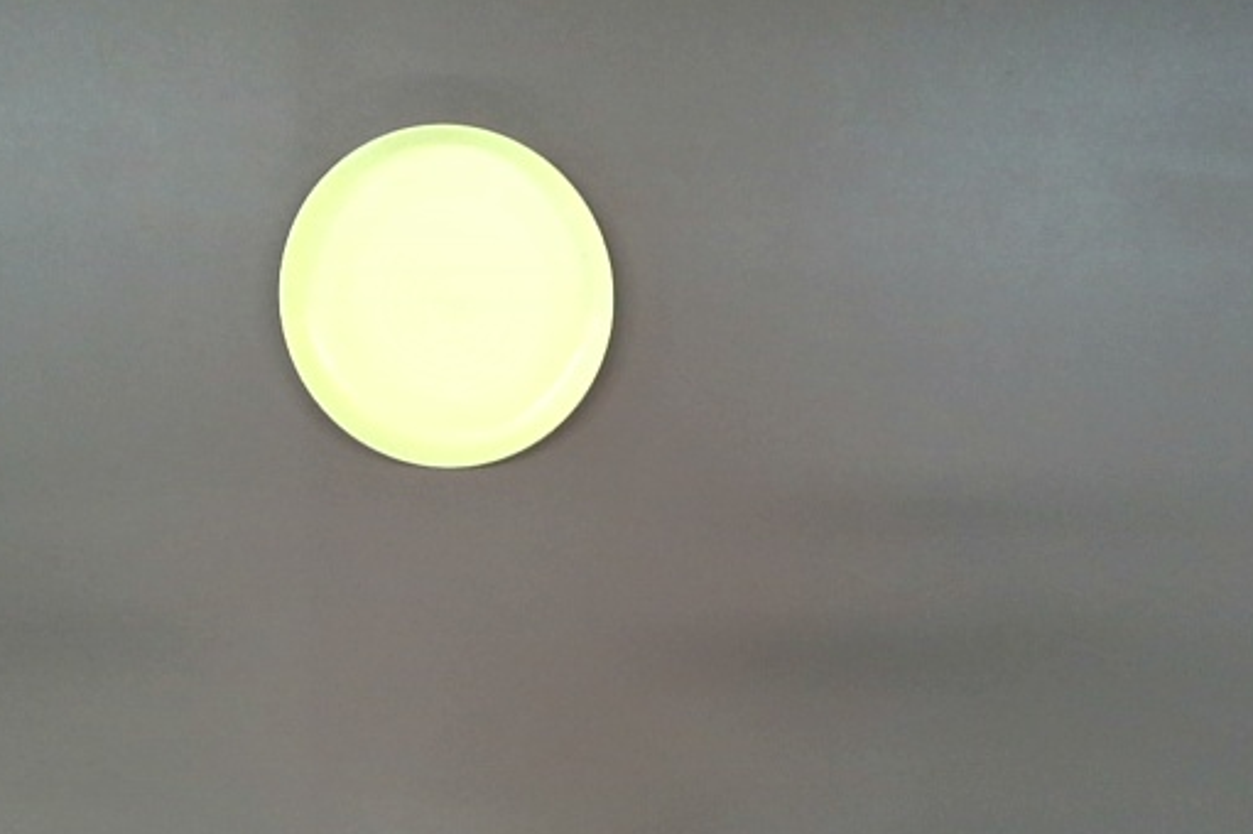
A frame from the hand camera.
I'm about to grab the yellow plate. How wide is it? 18.8 centimeters
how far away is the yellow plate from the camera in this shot 54.0 centimeters
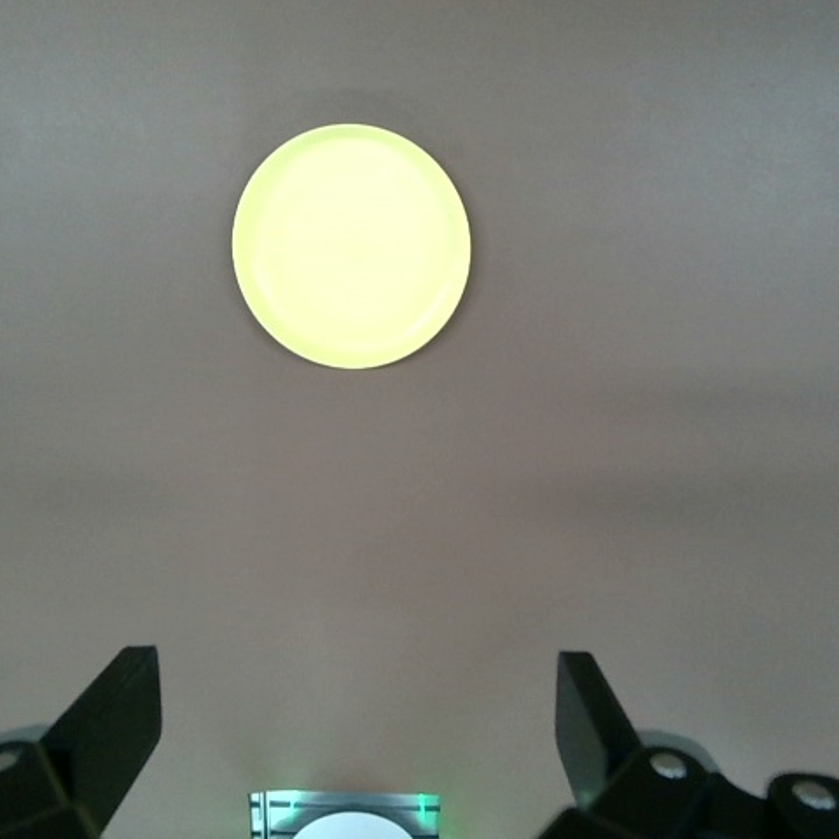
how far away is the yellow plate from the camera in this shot 54.0 centimeters
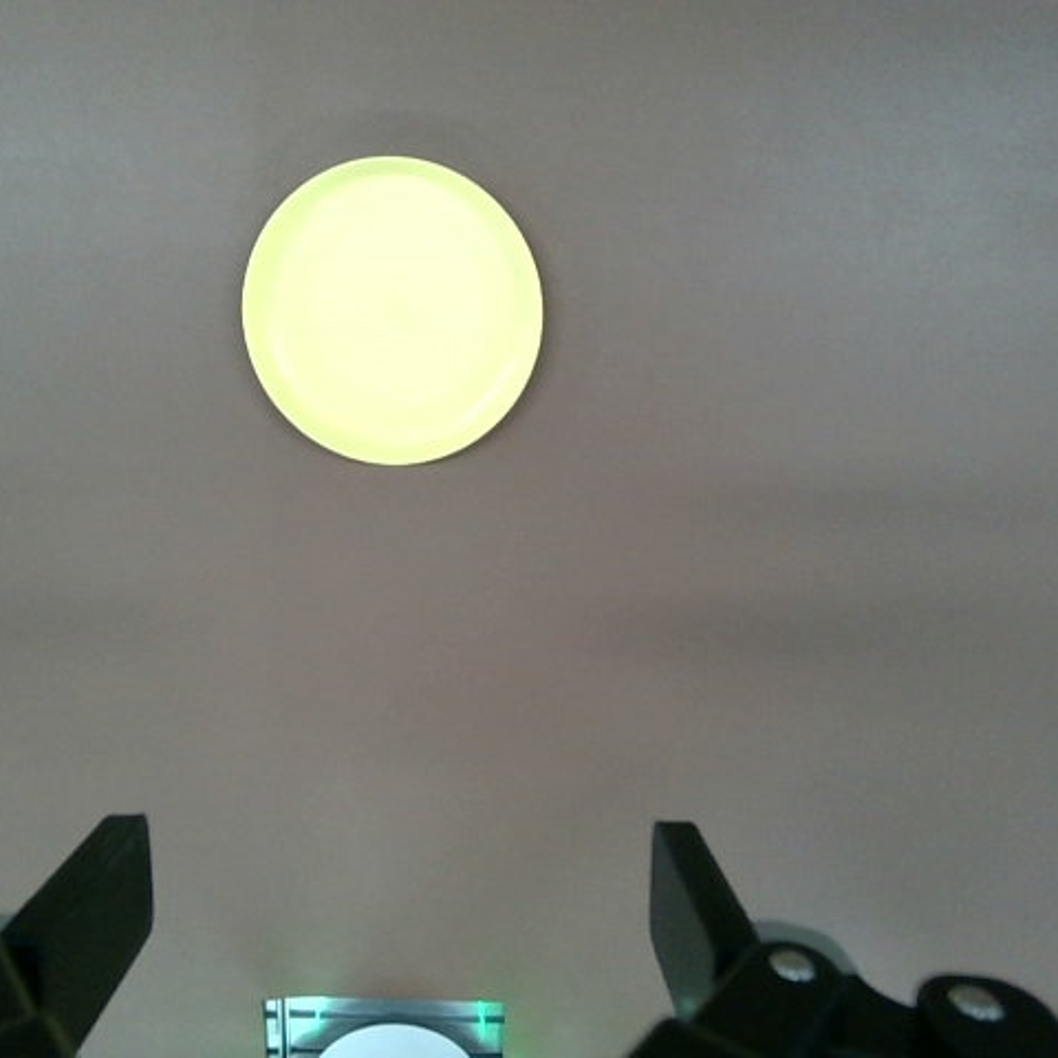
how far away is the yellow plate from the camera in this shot 54.0 centimeters
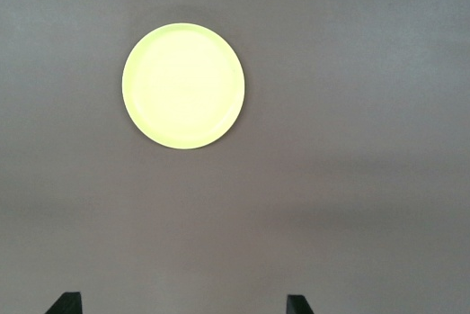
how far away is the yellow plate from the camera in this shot 54.0 centimeters
